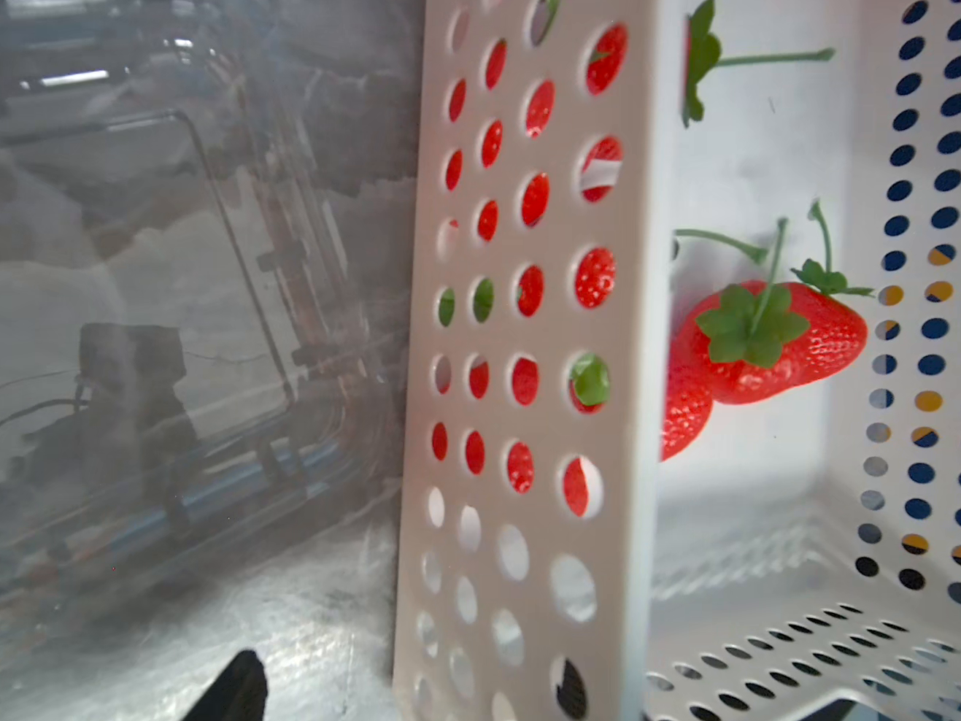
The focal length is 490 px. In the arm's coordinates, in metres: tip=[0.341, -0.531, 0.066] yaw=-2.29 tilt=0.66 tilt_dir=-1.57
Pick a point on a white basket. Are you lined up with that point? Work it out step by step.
White basket: at (750, 522)
Going straight down, the gripper lands at: (342, 592)
Error right in the image ≈ 0.185 m
Error up in the image ≈ -0.008 m, ignoring height (the point only appears above the landing spot because of the viewpoint)
Image right, in the arm's axes = (cos(yaw), sin(yaw)) = (cos(-2.29), sin(-2.29)) = (-0.659, -0.752)
Image up, in the arm's axes = (-sin(yaw), cos(yaw)) = (0.752, -0.659)
Move = error right · image right + error up · image up = 0.185 · (-0.659, -0.752) + (-0.008) · (0.752, -0.659) = (-0.128, -0.134) m
Target = tip + move = (0.341, -0.531) + (-0.128, -0.134) = (0.213, -0.665) m
Length of the move = √((-0.128)² + (-0.134)²) = 0.185 m
Lined up (within 0.02 m)? 0.185 ≥ 0.02, so no
